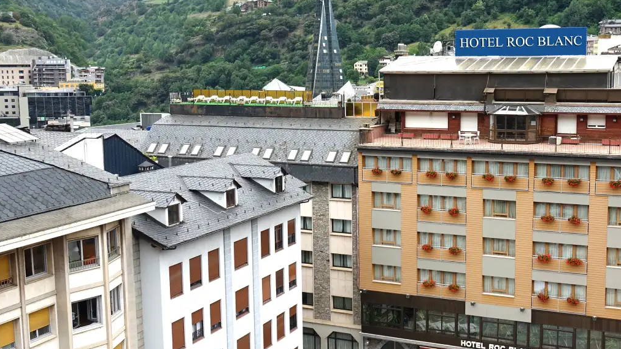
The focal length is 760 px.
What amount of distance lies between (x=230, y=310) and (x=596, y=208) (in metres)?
22.6

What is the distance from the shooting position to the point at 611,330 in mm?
45725

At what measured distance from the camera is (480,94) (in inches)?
2036

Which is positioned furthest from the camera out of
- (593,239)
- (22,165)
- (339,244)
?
(339,244)

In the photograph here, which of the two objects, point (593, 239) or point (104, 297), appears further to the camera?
point (593, 239)

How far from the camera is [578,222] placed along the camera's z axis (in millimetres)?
45821

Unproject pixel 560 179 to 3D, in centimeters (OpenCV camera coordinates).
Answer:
(1548, 30, 4628)

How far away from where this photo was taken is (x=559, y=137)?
1872 inches

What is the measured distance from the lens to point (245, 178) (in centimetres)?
4436

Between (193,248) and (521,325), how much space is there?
75.1 ft

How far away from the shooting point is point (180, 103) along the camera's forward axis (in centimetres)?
6528

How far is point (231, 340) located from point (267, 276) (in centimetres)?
468

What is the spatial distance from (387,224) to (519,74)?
13.5m

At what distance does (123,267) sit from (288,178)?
1563 cm

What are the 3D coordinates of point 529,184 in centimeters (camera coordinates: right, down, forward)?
(1375, 66, 4715)

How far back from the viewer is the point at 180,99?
6936 cm

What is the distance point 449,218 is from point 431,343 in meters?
8.87

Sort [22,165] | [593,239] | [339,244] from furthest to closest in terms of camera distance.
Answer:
1. [339,244]
2. [593,239]
3. [22,165]

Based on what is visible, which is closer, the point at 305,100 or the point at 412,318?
the point at 412,318

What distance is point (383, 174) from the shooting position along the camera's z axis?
170 feet

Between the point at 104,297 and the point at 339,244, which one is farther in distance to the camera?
the point at 339,244

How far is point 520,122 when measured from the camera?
4845cm

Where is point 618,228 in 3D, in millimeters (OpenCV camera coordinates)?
(18575, 3262, 44732)
